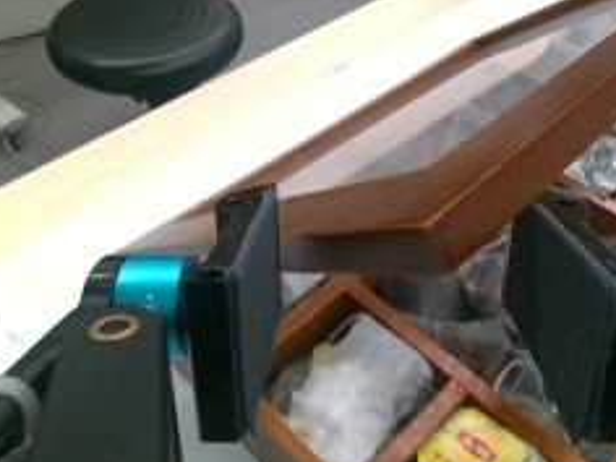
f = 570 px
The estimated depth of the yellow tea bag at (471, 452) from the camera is 19.2 cm.
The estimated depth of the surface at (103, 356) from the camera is 6.8 cm.
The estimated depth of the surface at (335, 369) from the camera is 21.4 cm.
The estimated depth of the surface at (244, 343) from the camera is 8.5 cm.
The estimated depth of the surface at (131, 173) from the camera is 38.3 cm.
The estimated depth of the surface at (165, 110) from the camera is 43.3 cm.
